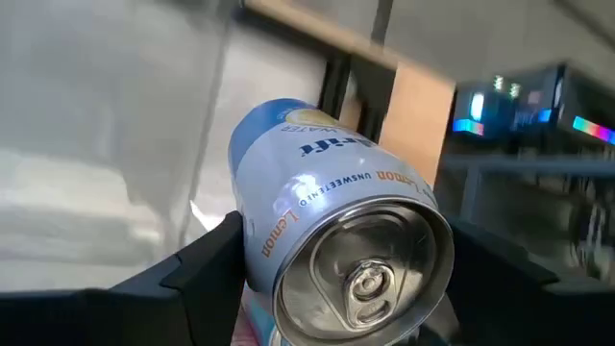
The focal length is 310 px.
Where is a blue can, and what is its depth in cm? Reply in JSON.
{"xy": [332, 241], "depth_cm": 8.6}
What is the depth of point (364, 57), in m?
0.351
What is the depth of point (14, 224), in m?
0.242
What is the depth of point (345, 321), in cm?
9.7
